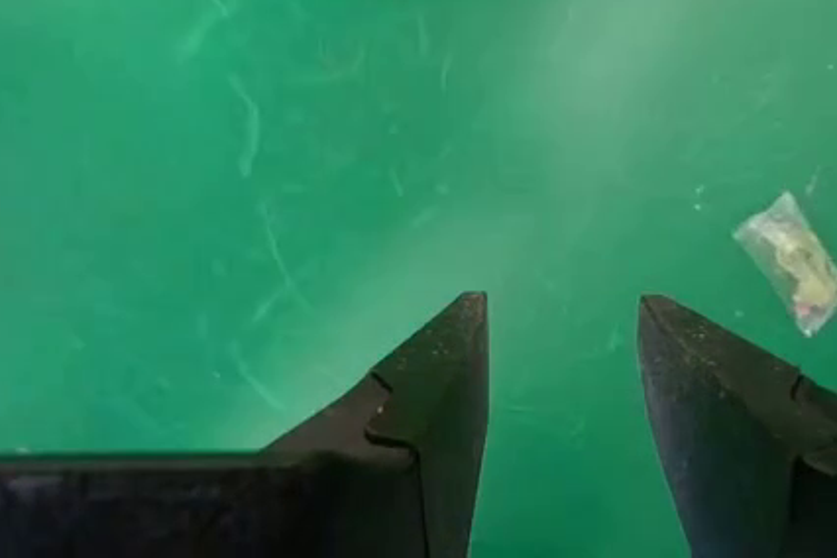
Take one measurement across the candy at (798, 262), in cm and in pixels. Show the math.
Physical size ~ 3.6 cm
Edges: (770, 283), (823, 246)
Apparent size = sqrt((823 - 770)**2 + (283 - 246)**2) = 65 px
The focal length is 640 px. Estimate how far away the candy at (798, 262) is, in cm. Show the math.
Depth = focal length * physical size / apparent size = 640 * 3.6 / 65 = 35.4 cm
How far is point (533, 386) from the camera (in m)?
0.348
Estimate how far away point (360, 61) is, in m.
0.311
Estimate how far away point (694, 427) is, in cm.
8.3
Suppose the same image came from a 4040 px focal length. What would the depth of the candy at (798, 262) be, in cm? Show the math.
Depth = focal length * physical size / apparent size = 4040 * 3.6 / 65 = 223.8 cm
